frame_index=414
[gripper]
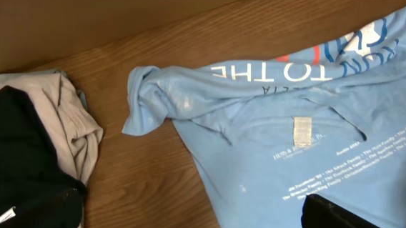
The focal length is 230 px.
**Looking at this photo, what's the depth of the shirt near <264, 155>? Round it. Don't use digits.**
Thirty-seven centimetres.

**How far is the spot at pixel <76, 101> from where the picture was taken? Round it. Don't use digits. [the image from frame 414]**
Thirty-five centimetres.

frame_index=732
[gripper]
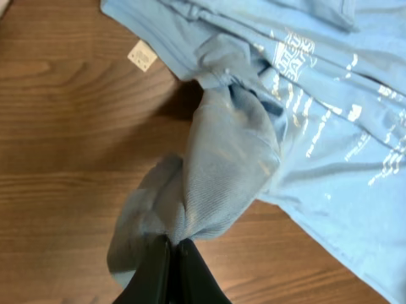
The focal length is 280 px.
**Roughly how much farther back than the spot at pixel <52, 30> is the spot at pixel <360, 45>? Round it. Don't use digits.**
Nine centimetres.

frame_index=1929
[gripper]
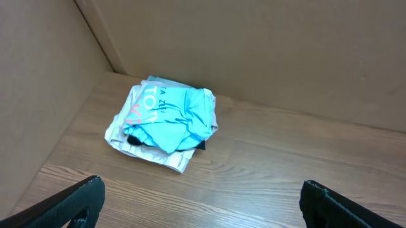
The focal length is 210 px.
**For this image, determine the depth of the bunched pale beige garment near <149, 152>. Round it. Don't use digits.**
Fifty-five centimetres.

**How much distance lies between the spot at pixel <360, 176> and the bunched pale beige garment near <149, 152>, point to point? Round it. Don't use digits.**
Sixty-three centimetres.

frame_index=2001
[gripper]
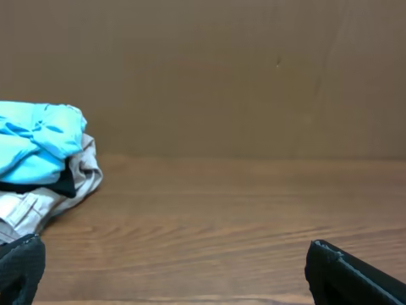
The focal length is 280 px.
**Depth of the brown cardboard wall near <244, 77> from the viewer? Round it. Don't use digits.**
Fifty-eight centimetres.

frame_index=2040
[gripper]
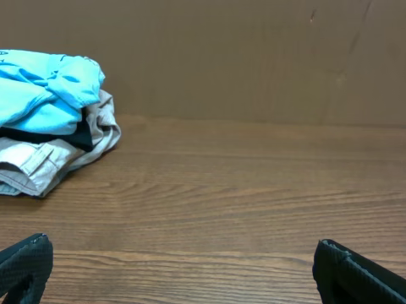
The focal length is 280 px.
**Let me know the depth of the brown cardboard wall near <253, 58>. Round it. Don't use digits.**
Fifty-six centimetres.

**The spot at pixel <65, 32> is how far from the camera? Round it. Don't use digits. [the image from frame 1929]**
Fifty-five centimetres.

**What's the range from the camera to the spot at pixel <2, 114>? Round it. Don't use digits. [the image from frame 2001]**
Thirty-eight centimetres.

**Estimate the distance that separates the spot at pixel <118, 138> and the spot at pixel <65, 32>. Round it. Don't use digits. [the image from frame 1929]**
Thirty-two centimetres.

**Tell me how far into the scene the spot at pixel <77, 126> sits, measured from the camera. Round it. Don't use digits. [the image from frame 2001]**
Forty-one centimetres.

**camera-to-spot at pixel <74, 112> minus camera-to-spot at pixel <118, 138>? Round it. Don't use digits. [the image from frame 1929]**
Twelve centimetres.

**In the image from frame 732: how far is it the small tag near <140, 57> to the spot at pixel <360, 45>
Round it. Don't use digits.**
Twenty-seven centimetres.

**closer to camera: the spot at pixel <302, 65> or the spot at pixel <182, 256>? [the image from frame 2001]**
The spot at pixel <182, 256>.

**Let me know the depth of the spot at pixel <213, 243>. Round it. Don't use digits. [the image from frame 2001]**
Forty centimetres.

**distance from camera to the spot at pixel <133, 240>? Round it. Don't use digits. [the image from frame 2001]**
Thirty-eight centimetres.

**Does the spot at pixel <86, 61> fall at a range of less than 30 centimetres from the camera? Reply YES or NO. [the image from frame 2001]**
NO.

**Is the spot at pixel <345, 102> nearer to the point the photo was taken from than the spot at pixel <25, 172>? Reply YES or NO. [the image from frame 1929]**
NO.

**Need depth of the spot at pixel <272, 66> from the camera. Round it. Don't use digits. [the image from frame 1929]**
Fifty-seven centimetres.

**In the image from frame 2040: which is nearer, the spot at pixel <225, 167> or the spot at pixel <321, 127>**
The spot at pixel <225, 167>.

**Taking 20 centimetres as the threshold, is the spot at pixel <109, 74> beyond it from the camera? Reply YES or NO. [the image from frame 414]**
YES.

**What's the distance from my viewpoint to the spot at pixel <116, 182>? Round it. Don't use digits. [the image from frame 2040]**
Thirty-nine centimetres.

